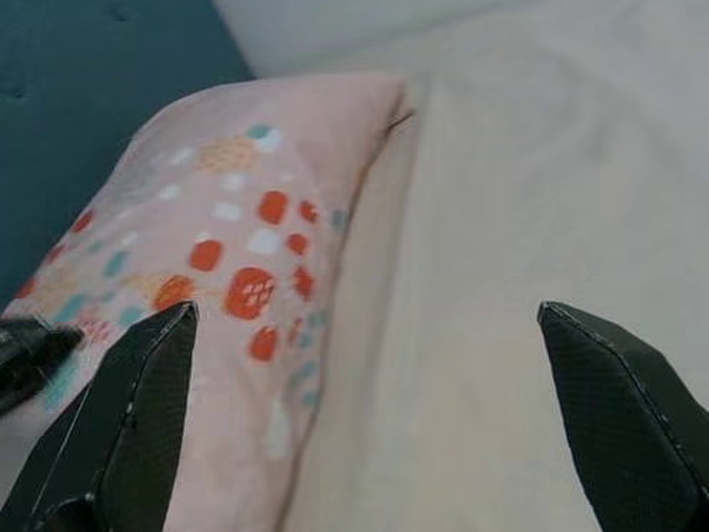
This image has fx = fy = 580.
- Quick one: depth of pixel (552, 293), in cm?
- ~44.1cm
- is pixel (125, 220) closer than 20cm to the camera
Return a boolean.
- false
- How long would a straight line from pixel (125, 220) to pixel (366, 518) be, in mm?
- ~309mm
